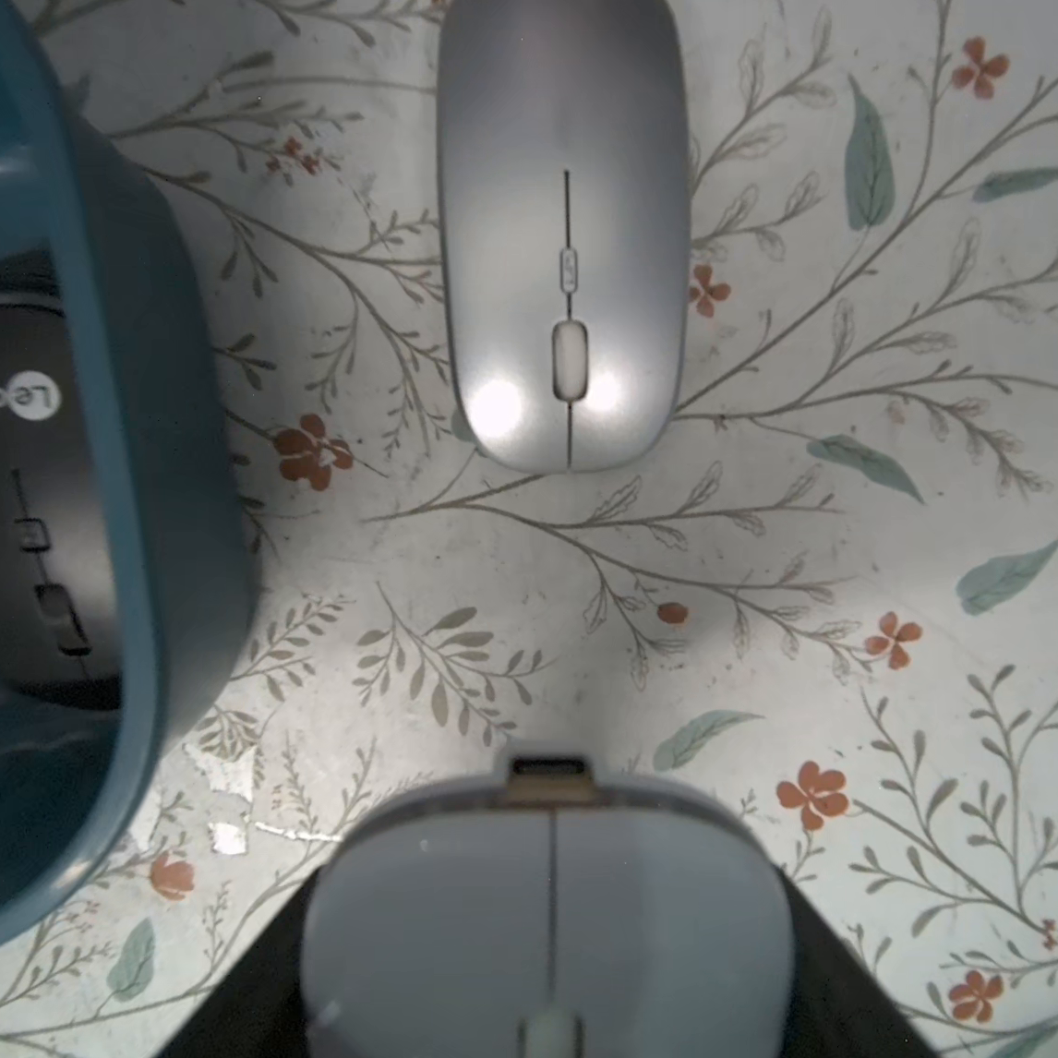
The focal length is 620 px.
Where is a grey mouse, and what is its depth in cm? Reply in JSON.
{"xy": [565, 198], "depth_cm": 13.5}
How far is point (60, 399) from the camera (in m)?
0.125
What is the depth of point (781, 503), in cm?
16.8
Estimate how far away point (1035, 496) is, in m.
0.170
